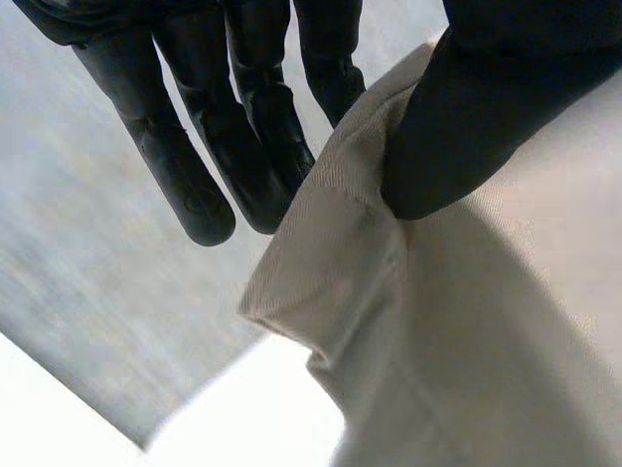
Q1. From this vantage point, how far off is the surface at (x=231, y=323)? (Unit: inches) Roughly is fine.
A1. 33 inches

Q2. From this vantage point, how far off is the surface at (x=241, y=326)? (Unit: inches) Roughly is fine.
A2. 33 inches

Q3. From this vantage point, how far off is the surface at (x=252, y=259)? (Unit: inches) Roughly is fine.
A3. 33 inches

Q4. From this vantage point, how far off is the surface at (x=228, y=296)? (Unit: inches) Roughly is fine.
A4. 33 inches

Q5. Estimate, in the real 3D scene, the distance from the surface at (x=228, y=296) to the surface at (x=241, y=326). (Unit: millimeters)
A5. 76 millimeters

